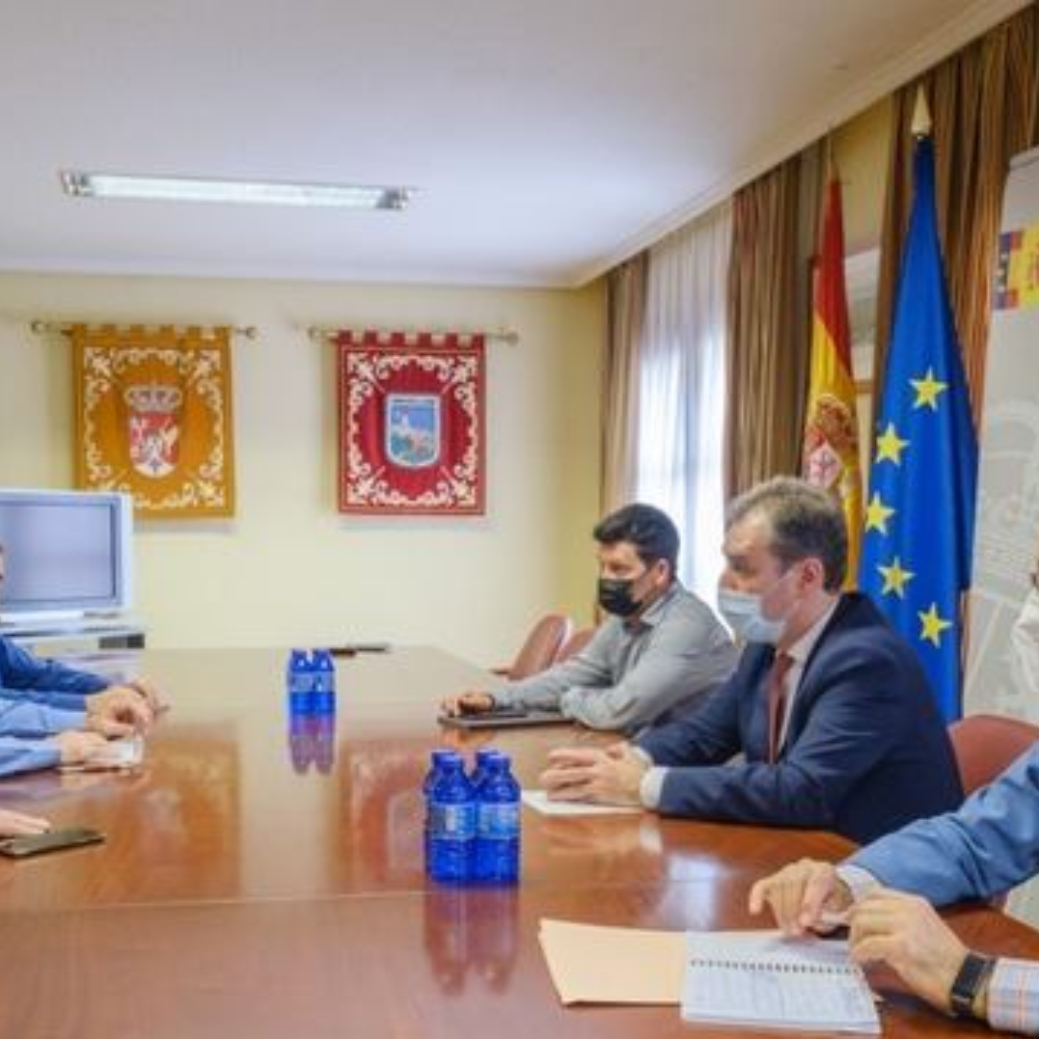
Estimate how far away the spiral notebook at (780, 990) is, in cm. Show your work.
Edge pixels: (682, 979), (874, 994)
Actual size ≈ 19.5 cm
Apparent size = √((874 - 682)² + (994 - 979)²) = 193 px
Focal length ≈ 1180 px
Distance = focal length × actual size / apparent size = 1180 × 19.5 / 193 = 119.2 cm
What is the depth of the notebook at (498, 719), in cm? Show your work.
Edge pixels: (443, 722), (565, 716)
Actual size ≈ 30.1 cm
Apparent size = √((565 - 443)² + (722 - 716)²) = 122 px
Distance = focal length × actual size / apparent size = 1180 × 30.1 / 122 = 291.1 cm
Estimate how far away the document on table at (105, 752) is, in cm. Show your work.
Edge pixels: (65, 762), (144, 755)
Actual size ≈ 15.9 cm
Apparent size = √((144 - 65)² + (762 - 755)²) = 79 px
Distance = focal length × actual size / apparent size = 1180 × 15.9 / 79 = 237.5 cm
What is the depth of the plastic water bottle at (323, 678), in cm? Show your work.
Edge pixels: (324, 648), (323, 716)
Actual size ≈ 17.3 cm
Apparent size = √((324 - 323)² + (716 - 648)²) = 68 px
Distance = focal length × actual size / apparent size = 1180 × 17.3 / 68 = 300.2 cm
